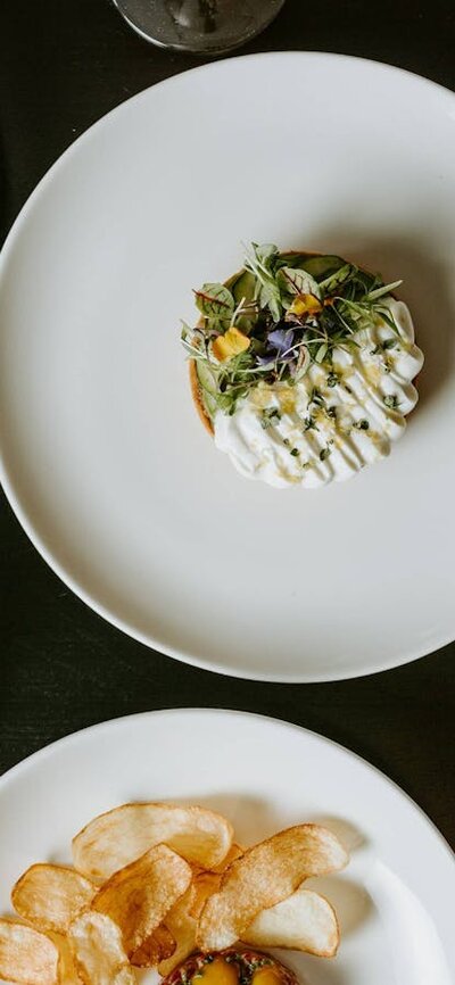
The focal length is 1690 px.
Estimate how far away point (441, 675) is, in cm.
72.7
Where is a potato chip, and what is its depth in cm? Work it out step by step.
Pixel: (148, 833)
Endpoints: (73, 845), (231, 828)
Apparent size = sqrt((231 - 73)^2 + (845 - 828)^2) = 159 px
Real size ≈ 6.7 cm
Distance = focal length * real size / apparent size = 1690 * 6.7 / 159 = 71.2 cm
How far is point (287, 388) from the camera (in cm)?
67.3
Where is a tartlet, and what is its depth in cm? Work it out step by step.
Pixel: (303, 366)
Endpoints: (248, 250), (355, 473)
Apparent size = sqrt((355 - 248)^2 + (473 - 250)^2) = 247 px
Real size ≈ 9.9 cm
Distance = focal length * real size / apparent size = 1690 * 9.9 / 247 = 67.7 cm
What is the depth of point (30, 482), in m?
0.705
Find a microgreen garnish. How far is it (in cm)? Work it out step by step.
Pixel: (282, 325)
Endpoints: (191, 357), (398, 282)
Apparent size = sqrt((398 - 191)^2 + (357 - 282)^2) = 220 px
Real size ≈ 8.7 cm
Distance = focal length * real size / apparent size = 1690 * 8.7 / 220 = 66.8 cm
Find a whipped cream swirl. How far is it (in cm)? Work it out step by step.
Pixel: (328, 412)
Endpoints: (239, 469), (421, 353)
Apparent size = sqrt((421 - 239)^2 + (469 - 353)^2) = 216 px
Real size ≈ 8.6 cm
Distance = focal length * real size / apparent size = 1690 * 8.6 / 216 = 67.3 cm
